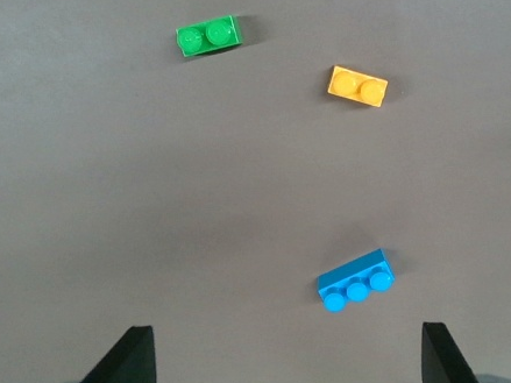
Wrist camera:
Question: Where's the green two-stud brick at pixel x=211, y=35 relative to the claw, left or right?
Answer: left

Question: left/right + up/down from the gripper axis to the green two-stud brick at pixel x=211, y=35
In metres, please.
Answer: 0.104 left; 0.168 up

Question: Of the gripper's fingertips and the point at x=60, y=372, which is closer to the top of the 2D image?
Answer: The gripper's fingertips.

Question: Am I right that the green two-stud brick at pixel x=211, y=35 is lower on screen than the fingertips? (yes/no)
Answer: No.

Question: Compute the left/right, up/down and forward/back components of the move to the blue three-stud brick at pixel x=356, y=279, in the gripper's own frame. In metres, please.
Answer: 0.057 right; 0.119 down; 0.390 forward

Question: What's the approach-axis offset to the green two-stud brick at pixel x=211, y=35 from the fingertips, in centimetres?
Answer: 32.5

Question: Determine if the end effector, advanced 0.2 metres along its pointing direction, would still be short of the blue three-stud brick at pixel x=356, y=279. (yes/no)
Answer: Yes.

